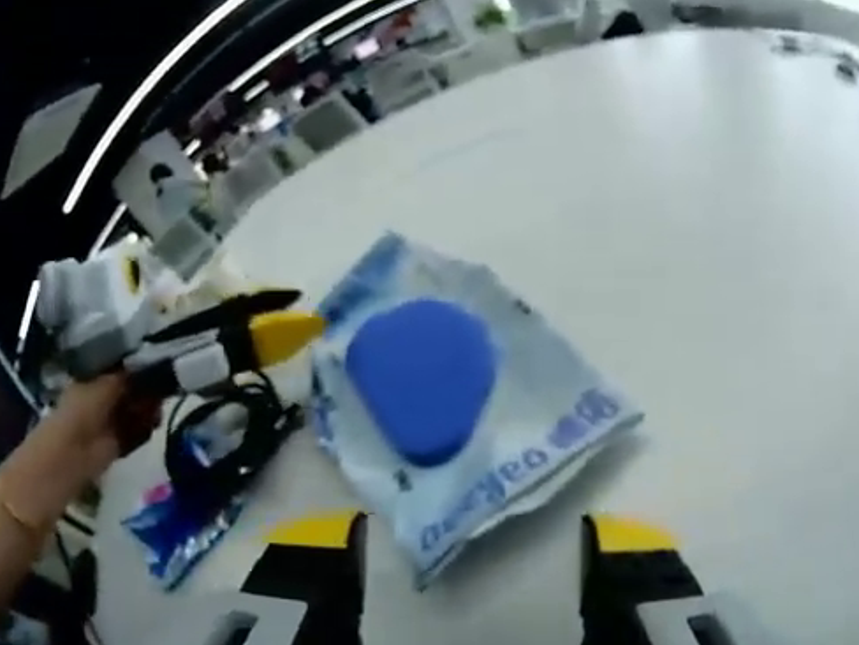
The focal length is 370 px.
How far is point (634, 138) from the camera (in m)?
0.28
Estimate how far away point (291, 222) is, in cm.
54.4
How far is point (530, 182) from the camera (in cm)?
29.3
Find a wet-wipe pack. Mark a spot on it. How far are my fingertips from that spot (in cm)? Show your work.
Where the fingertips would meet: at (497, 504), depth ≈ 12.8 cm
Wet-wipe pack: at (548, 415), depth ≈ 14.4 cm
Ahead = object depth - fingertip depth = 14.4 - 12.8 = 1.6 cm
Right of the fingertips ≈ 2.1 cm
Down from the fingertips ≈ -3.0 cm
Straight-line distance = √(ahead² + right² + down²) = √(1.6² + 2.1² + (-3.0)²) = 4.0 cm
